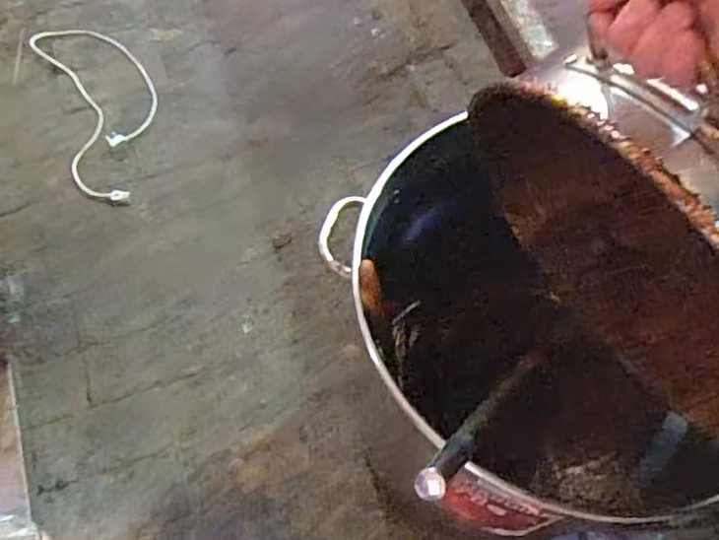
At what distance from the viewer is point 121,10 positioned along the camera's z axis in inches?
66.00

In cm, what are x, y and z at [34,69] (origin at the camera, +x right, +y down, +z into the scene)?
(-77.9, -48.1, 155.0)

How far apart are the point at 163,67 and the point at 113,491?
99.8 centimetres

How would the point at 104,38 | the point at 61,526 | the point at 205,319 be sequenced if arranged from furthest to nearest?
the point at 104,38 > the point at 205,319 > the point at 61,526

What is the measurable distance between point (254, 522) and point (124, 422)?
0.297 m

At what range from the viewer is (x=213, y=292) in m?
1.297

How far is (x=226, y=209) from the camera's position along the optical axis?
139.3cm

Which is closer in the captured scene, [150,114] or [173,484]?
[173,484]

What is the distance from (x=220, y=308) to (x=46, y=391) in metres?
0.342

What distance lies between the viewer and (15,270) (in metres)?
1.288

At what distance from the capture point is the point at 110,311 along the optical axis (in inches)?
49.69

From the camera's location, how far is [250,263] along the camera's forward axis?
4.335 ft

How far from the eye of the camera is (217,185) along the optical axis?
1.419 m

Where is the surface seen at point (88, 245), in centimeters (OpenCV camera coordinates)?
(-56.0, -5.0, 133.4)

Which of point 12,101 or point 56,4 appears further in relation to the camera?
point 56,4

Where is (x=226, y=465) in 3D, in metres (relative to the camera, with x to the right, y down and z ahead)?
(-0.232, 0.340, 1.124)

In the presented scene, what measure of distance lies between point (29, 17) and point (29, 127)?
0.370 meters

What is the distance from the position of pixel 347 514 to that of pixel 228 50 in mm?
1123

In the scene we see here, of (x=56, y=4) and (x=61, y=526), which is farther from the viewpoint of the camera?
(x=56, y=4)

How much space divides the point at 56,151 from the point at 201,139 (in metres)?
0.321

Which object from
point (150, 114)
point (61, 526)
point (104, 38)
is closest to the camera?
point (61, 526)

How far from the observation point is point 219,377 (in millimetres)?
1205

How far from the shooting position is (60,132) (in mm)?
1469
